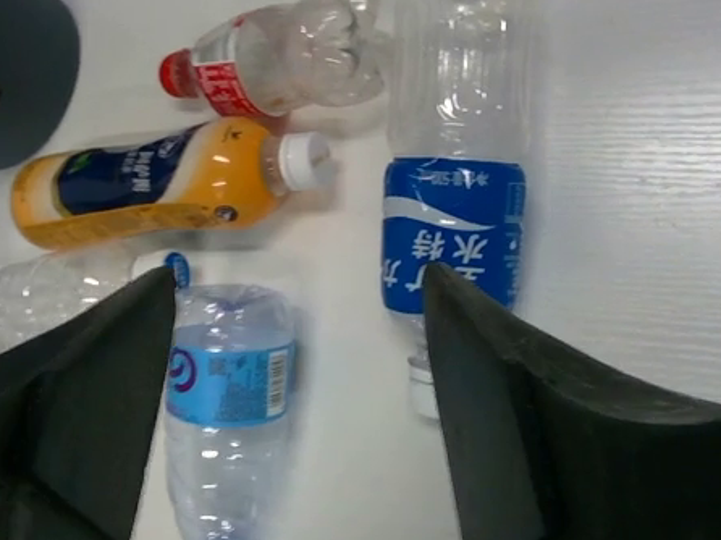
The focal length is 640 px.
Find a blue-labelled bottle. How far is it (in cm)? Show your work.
Pixel: (464, 20)
Edge pixels: (386, 180), (525, 186)
Span in the image = sqrt((525 - 386)^2 + (186 - 180)^2) = 139 px
Real span: about 6.0 cm
Depth = focal length * real span / span in the image = 640 * 6.0 / 139 = 27.6 cm
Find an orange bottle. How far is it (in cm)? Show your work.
Pixel: (219, 173)
Edge pixels: (166, 138), (176, 228)
Span in the image = sqrt((176 - 166)^2 + (228 - 138)^2) = 91 px
Real span: about 5.1 cm
Depth = focal length * real span / span in the image = 640 * 5.1 / 91 = 35.9 cm
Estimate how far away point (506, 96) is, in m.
0.28
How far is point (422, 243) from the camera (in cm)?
26.9
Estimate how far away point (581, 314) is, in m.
0.29
